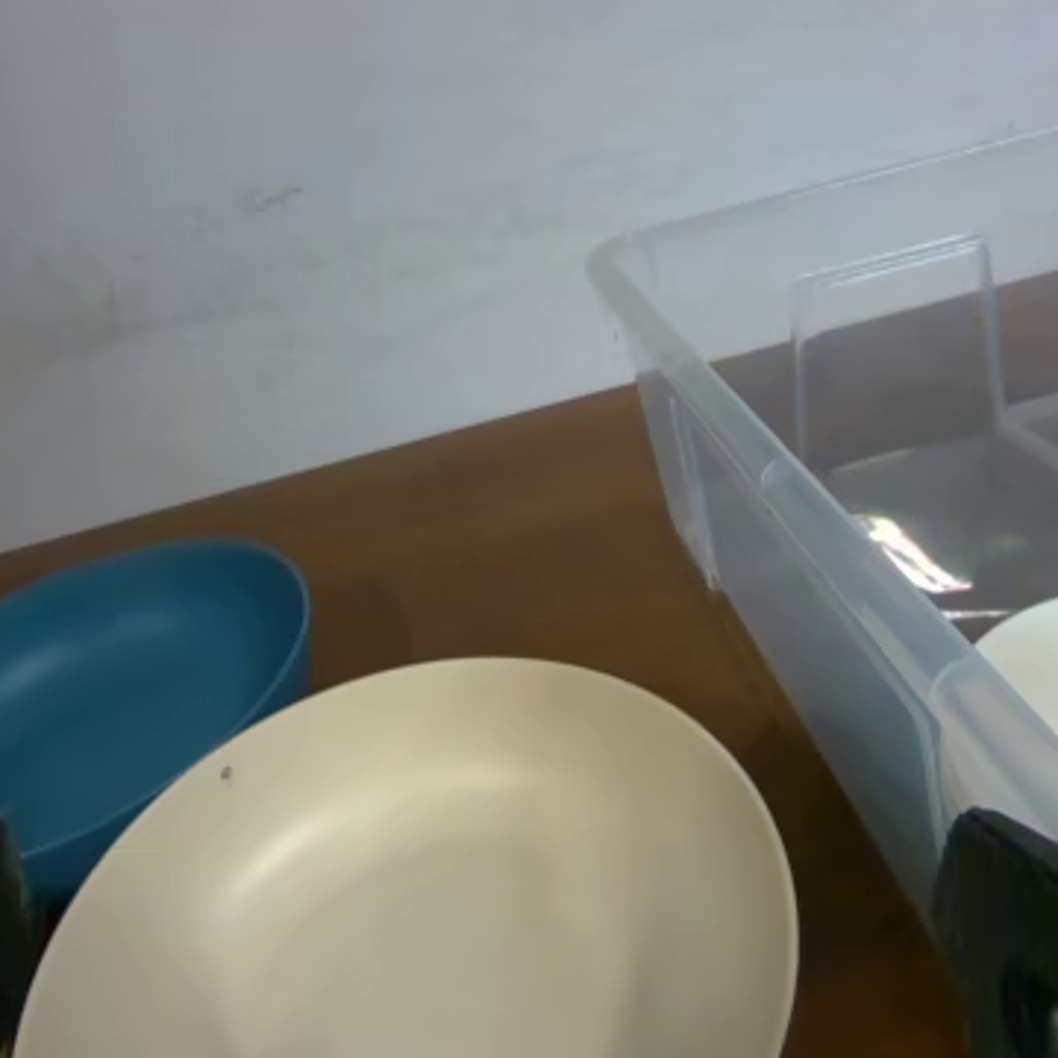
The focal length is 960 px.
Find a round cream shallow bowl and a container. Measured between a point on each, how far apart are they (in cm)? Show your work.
Round cream shallow bowl: pixel (462, 871), depth ≈ 31.3 cm
Container: pixel (1035, 357), depth ≈ 46.5 cm
Offset in the image plane ≈ 33.9 cm
Depth offset = 46.5 - 31.3 = 15.2 cm
Distance = sqrt(offset in the image plane^2 + depth offset^2) = sqrt(33.9^2 + 15.2^2) = 37.2 cm
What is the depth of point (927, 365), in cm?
46.1
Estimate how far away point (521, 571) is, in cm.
46.6
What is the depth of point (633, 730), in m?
0.295
